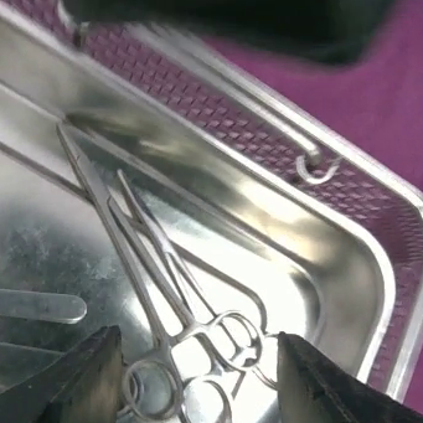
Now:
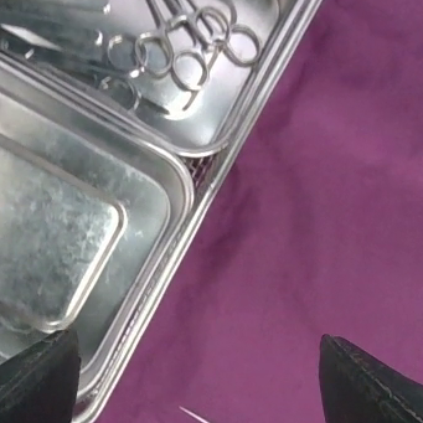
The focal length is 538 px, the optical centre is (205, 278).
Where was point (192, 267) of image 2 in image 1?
out of view
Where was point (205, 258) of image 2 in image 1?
out of view
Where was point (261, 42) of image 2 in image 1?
hidden
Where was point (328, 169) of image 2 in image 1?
out of view
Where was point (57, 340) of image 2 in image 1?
on the gripper
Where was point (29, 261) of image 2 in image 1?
out of view
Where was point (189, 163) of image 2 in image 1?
out of view
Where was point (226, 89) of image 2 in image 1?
out of view
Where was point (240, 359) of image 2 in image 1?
out of view
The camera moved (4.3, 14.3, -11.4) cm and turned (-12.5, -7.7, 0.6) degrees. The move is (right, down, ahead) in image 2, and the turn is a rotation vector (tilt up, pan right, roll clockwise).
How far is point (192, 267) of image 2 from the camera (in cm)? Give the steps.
In image 1: out of view, so can't triangulate
Depth: about 35.8 cm
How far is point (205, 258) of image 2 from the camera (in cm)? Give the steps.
In image 1: out of view, so can't triangulate
Depth: about 36.0 cm
